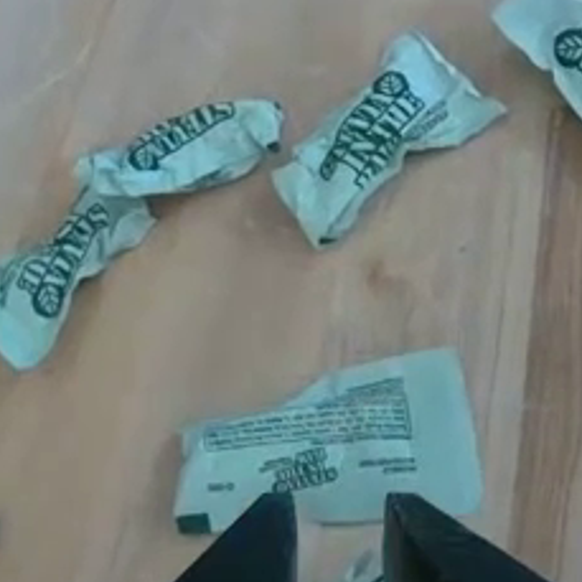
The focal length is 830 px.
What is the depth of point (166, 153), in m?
0.200
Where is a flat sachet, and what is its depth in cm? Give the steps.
Pixel: (334, 443)
Edges: (184, 453), (473, 430)
Size in pixels = √((473 − 184)² + (453 − 430)²) = 290 px
Real size ≈ 5.9 cm
Depth = focal length × real size / size in pixels = 830 × 5.9 / 290 = 16.9 cm
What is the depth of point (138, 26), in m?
0.245
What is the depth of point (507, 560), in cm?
8.5
